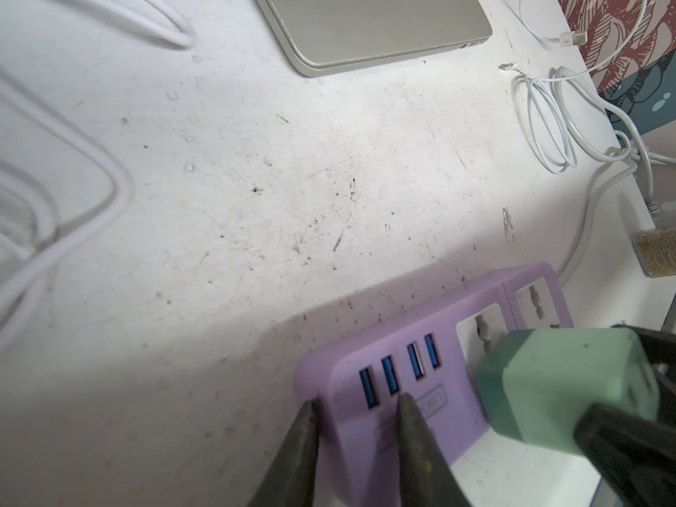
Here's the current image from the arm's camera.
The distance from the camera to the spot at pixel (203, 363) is 0.100 metres.
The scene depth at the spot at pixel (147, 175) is 0.105 metres.
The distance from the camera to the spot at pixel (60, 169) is 0.094 metres.
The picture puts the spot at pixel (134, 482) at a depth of 0.087 metres.
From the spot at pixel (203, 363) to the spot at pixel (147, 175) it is 0.065 metres.
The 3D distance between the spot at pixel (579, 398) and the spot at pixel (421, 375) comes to 0.048 metres.
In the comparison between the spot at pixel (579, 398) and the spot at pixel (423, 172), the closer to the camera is the spot at pixel (579, 398).
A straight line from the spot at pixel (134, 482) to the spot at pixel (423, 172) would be 0.181 metres long.
